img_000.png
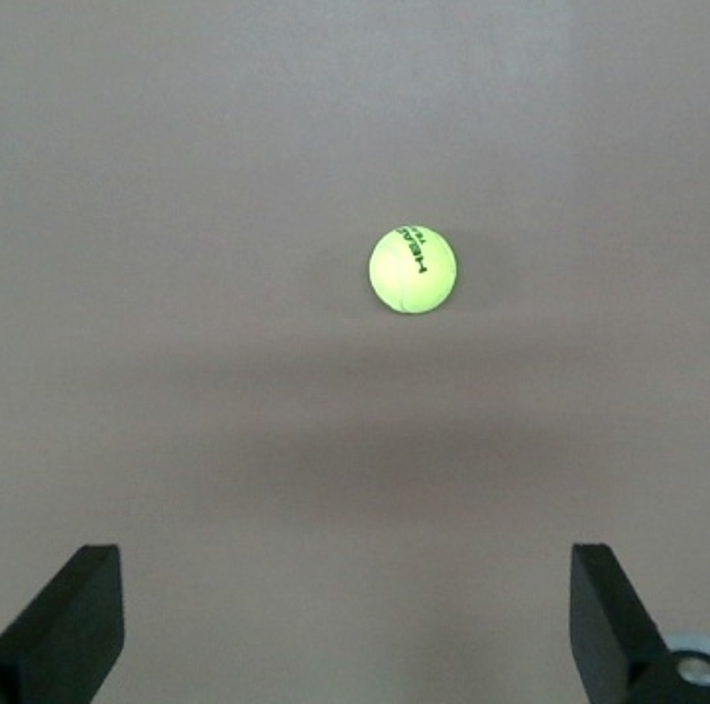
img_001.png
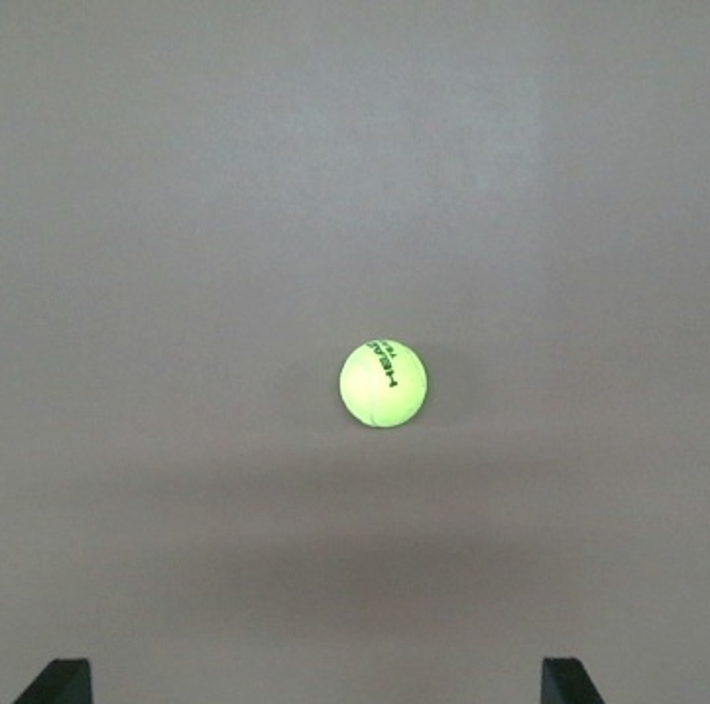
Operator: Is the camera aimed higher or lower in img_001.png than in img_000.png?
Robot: higher
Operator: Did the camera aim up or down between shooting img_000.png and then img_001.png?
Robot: up
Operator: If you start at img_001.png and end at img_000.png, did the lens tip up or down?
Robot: down
